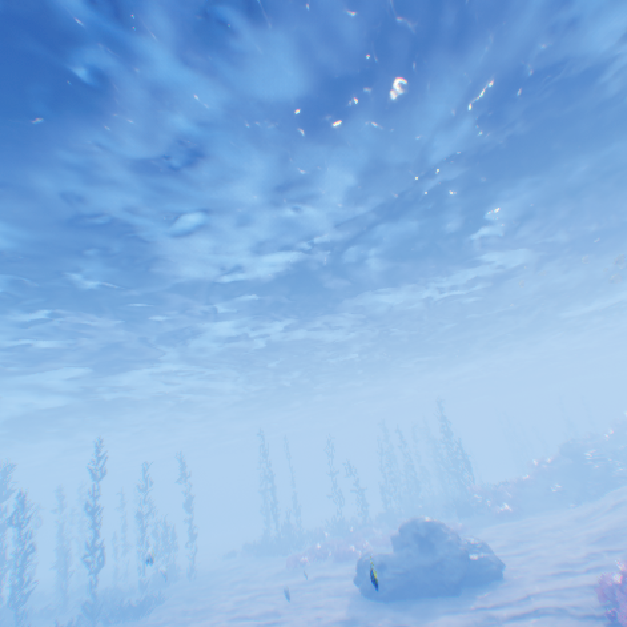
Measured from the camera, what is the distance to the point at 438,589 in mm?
14148

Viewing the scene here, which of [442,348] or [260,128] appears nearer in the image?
[260,128]

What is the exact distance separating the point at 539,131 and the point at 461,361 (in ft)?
112

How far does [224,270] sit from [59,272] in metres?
5.92

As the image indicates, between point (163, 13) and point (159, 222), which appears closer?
point (163, 13)

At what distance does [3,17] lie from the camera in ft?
25.1

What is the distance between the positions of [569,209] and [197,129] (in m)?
15.7

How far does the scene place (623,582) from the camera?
10.5 metres

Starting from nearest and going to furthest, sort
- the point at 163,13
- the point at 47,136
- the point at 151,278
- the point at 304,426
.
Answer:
the point at 163,13 → the point at 47,136 → the point at 151,278 → the point at 304,426

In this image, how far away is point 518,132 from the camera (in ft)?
42.2

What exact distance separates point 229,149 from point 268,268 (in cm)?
708

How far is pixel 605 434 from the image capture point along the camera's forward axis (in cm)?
3431

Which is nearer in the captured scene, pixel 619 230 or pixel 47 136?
pixel 47 136

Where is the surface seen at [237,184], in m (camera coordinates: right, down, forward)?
(-2.29, -3.94, 12.86)

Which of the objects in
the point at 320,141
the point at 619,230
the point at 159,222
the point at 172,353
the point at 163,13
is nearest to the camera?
the point at 163,13

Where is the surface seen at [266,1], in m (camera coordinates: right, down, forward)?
(-0.90, -6.05, 8.12)

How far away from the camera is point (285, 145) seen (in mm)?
11720

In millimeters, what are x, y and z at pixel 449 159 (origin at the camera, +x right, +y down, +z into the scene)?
(4363, -4980, 13465)

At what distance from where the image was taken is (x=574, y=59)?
1063 centimetres

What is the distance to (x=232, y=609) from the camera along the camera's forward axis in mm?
17781

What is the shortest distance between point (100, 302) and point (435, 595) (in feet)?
55.2

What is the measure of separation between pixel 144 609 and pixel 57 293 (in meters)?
14.9

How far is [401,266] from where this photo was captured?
20.3m
